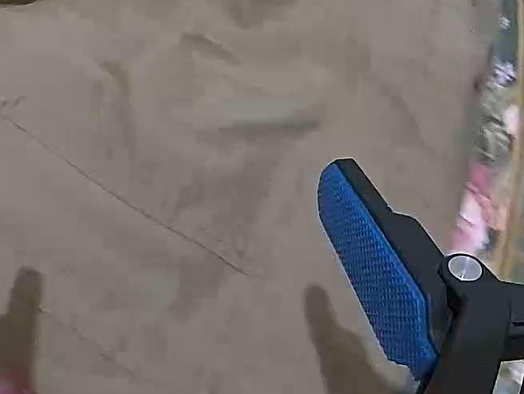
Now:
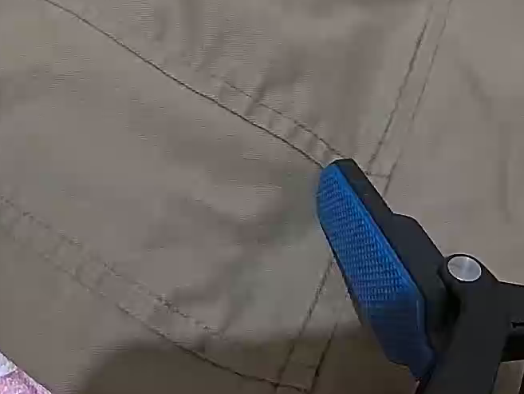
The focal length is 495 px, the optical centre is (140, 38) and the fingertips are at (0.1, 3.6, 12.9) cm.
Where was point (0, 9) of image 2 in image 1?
out of view
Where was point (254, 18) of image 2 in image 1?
[180, 151]
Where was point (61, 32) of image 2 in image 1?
[33, 155]
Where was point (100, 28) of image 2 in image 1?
[63, 156]
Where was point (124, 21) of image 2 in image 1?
[81, 152]
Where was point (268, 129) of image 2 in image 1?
[182, 233]
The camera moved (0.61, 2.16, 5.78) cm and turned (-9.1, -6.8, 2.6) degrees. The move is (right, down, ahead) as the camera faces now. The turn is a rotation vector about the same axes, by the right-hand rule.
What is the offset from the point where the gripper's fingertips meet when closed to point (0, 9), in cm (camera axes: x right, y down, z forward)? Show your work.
Match in image 1: out of view, so can't triangulate
Estimated depth ≈ 14.7 cm
Right of the camera = (x − centre x) × depth ÷ focal length = (0 − 140) × 14.7 ÷ 495 = -4.2 cm
Down from the camera = (y − centre y) × depth ÷ focal length = (9 − 38) × 14.7 ÷ 495 = -0.9 cm
From the fingertips = (right, down, depth) − fingertips = (-4.2, -0.9, 14.7) − (0.1, 3.6, 12.9) = (-4.3, -4.5, 1.8) cm
Is that point where the fingertips would close? no
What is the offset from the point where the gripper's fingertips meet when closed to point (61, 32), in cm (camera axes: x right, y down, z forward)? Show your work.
Match in image 1: (33, 155)
Lens distortion: too large to triangulate
Estimated depth ≈ 14.0 cm
Right of the camera = (x − centre x) × depth ÷ focal length = (61 − 140) × 14.0 ÷ 495 = -2.2 cm
Down from the camera = (y − centre y) × depth ÷ focal length = (32 − 38) × 14.0 ÷ 495 = -0.2 cm
From the fingertips = (right, down, depth) − fingertips = (-2.2, -0.2, 14.0) − (0.1, 3.6, 12.9) = (-2.3, -3.8, 1.1) cm
Is that point where the fingertips would close? no
